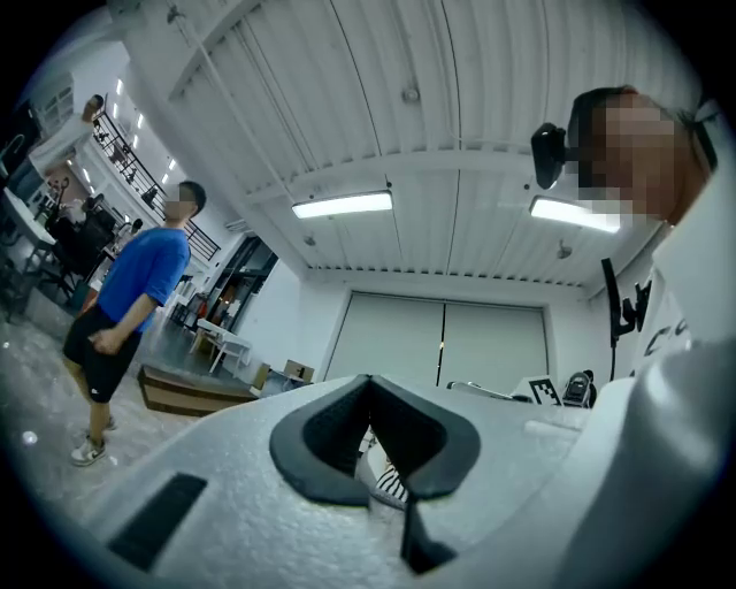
<question>What's the depth of the spot at pixel [451, 246] in this frame? Tell me briefly.</question>
<answer>Estimated at 2.22 m.</answer>
<question>What's the spatial distance between the spot at pixel [476, 310] and the spot at pixel [298, 249]? Tell me briefly.</question>
<answer>~3.45 m</answer>
<question>Please determine how far apart the spot at pixel [451, 246] and the spot at pixel [476, 212] are. Answer in a sentence.</question>
<answer>They're about 0.63 m apart.</answer>
<question>Give me the range from the camera to the spot at pixel [457, 296]. Answer in a sentence.</question>
<answer>The depth is 2.69 m.</answer>
<question>Give me the depth of the spot at pixel [271, 276]. Answer in a sentence.</question>
<answer>It's 4.16 m away.</answer>
<question>Which sits closer to the camera, the spot at pixel [476, 310] or the spot at pixel [298, 249], in this frame? Answer in a sentence.</question>
<answer>Pretty sure it's the spot at pixel [476, 310].</answer>
<question>Which sits in front relative to the camera, the spot at pixel [335, 143] or the spot at pixel [476, 212]? Answer in a sentence.</question>
<answer>That would be the spot at pixel [335, 143].</answer>
